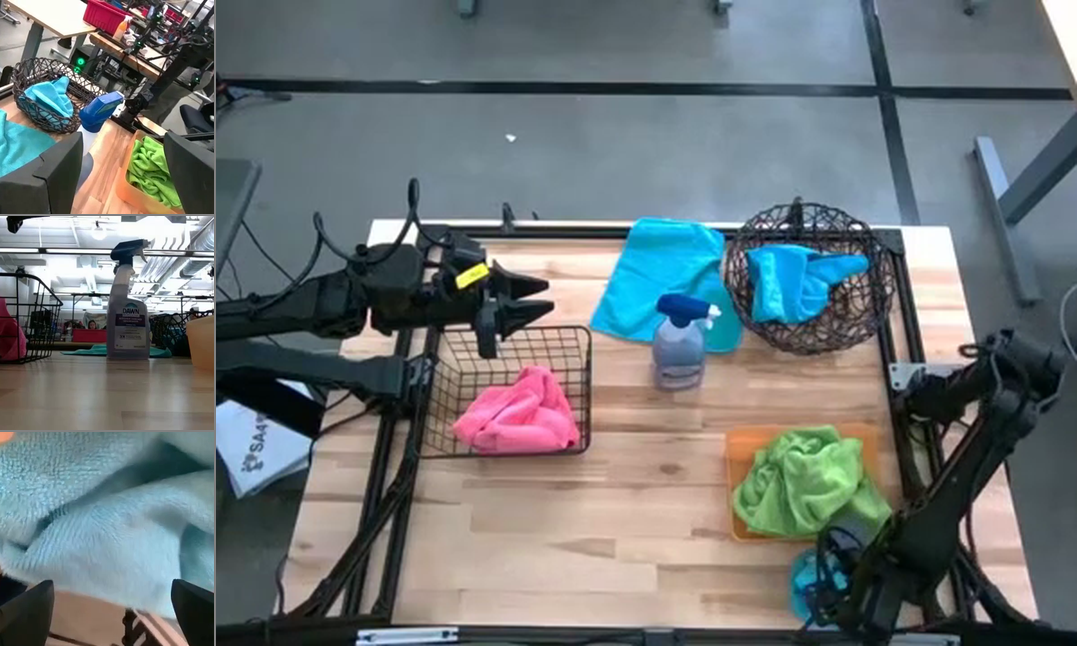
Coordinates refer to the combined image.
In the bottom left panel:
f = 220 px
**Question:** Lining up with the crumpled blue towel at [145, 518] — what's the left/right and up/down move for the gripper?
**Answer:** I'd say 1.6 cm to the right and 3.3 cm up.

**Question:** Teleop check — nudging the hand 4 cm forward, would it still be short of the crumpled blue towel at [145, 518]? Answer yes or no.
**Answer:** no

